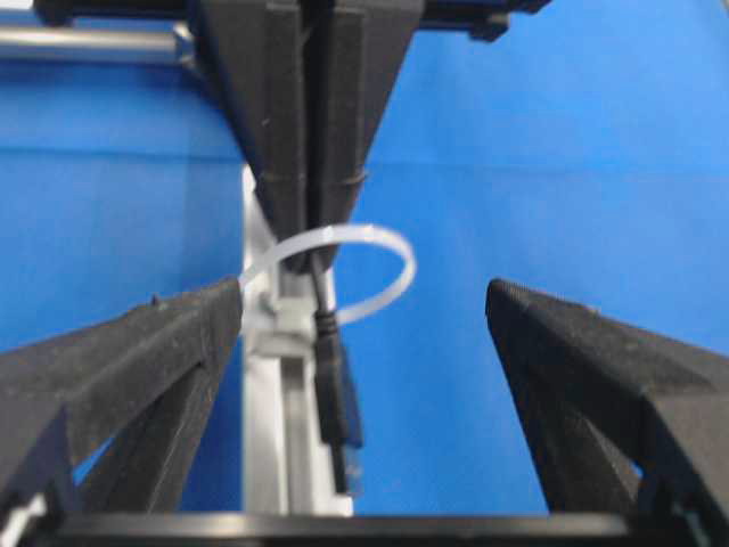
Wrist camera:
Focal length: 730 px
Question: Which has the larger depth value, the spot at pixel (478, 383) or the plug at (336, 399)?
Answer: spot at pixel (478, 383)

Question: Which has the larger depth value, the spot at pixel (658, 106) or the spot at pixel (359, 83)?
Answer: spot at pixel (658, 106)

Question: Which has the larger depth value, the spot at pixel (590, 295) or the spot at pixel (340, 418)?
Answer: spot at pixel (590, 295)

